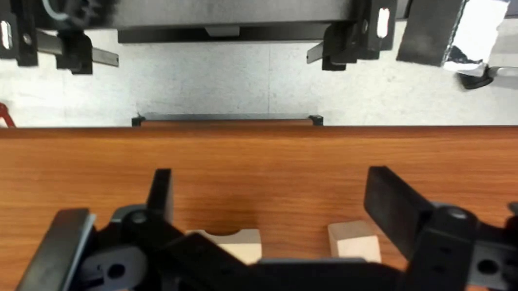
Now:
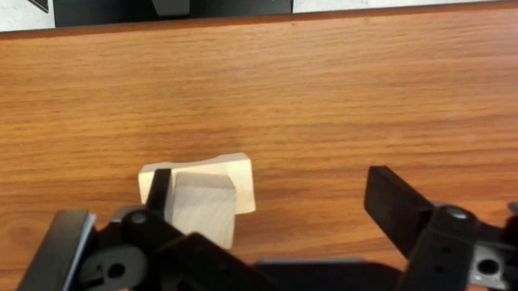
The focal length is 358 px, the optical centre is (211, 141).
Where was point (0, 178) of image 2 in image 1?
hidden
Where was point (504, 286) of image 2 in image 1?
on the gripper
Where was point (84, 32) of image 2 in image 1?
[151, 136]
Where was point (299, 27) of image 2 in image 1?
[310, 142]
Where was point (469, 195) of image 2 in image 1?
hidden
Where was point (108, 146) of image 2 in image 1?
hidden
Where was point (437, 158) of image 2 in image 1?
hidden
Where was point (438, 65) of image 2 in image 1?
[420, 178]
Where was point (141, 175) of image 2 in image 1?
hidden
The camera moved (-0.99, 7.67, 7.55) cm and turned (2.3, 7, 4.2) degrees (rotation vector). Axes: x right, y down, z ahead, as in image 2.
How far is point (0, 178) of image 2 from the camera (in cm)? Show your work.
Same point in image 1: hidden, so can't triangulate
Depth by eye ≈ 22.0 cm
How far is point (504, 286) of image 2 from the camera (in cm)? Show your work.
Same point in image 1: it moves with the camera, so can't triangulate
Depth by eye ≈ 11.3 cm
